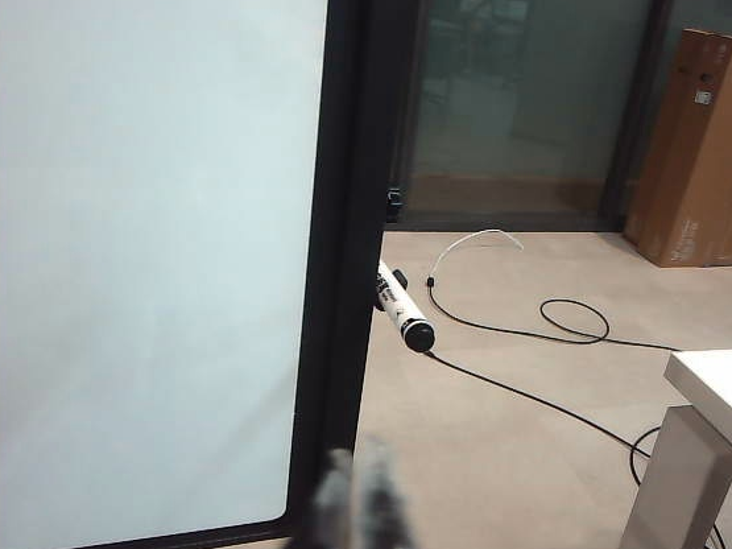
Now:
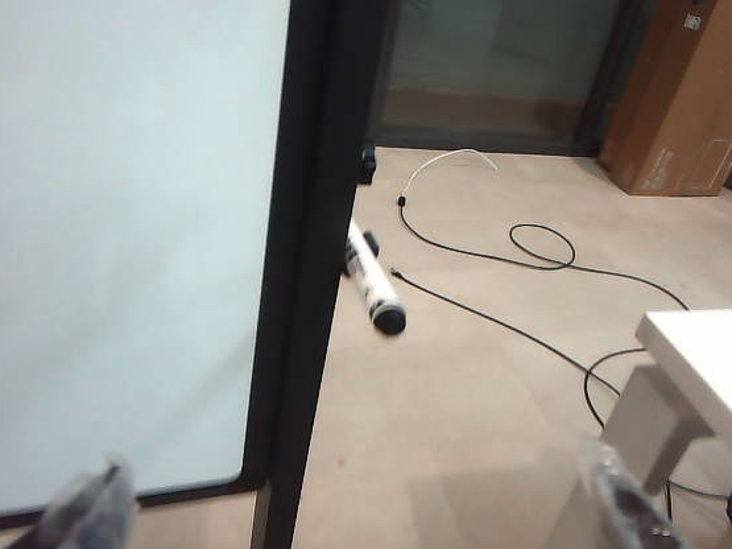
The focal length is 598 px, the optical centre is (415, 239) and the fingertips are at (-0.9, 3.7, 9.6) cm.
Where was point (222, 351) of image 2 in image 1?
[263, 386]
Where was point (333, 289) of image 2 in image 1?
[367, 317]
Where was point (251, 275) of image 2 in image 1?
[291, 308]
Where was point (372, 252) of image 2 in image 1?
[401, 286]
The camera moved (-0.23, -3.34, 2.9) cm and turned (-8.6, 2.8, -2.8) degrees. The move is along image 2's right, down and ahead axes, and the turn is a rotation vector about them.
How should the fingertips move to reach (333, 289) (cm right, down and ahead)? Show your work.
In image 1: (367, 317)
Lens distortion: small
With the camera's turn undone = (367, 317) rotated by (8.6, -2.8, 2.8) degrees = (336, 224)
Disparity in y = 224 - 289 = -65 px
Pixels from centre = 224 - 239 = -15 px
Depth = (focal length * move down - pixels from centre * move ahead) / disparity = (598 * (-3.34) - (-15) * 2.9) / (-65) = (-1997.32 - (-43.5)) / (-65) = -1953.82 / (-65) = 30.1 cm
Right of the camera = (x - centre x) * depth / focal length = (333 - 415) * 30.1 / 598 = -4.1 cm
Down from the camera = (y - centre y) * depth / focal length = (289 - 239) * 30.1 / 598 = 2.5 cm
Offset = (right, down, depth) - fingertips = (-4.1, 2.5, 30.1) - (-0.9, 3.7, 9.6) = (-3.2, -1.2, 20.5) cm
Between the fingers? no
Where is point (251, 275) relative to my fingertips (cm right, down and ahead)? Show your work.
In image 1: (291, 308)
Lens distortion: small
With the camera's turn undone = (291, 308) rotated by (8.6, -2.8, 2.8) degrees = (260, 211)
Disparity in y = 211 - 275 = -64 px
Pixels from centre = 211 - 239 = -28 px
Depth = (focal length * move down - pixels from centre * move ahead) / disparity = (598 * (-3.34) - (-28) * 2.9) / (-64) = (-1997.32 - (-81.2)) / (-64) = -1916.12 / (-64) = 29.9 cm
Right of the camera = (x - centre x) * depth / focal length = (251 - 415) * 29.9 / 598 = -8.2 cm
Down from the camera = (y - centre y) * depth / focal length = (275 - 239) * 29.9 / 598 = 1.8 cm
Offset = (right, down, depth) - fingertips = (-8.2, 1.8, 29.9) - (-0.9, 3.7, 9.6) = (-7.3, -1.9, 20.3) cm
Between the fingers? no
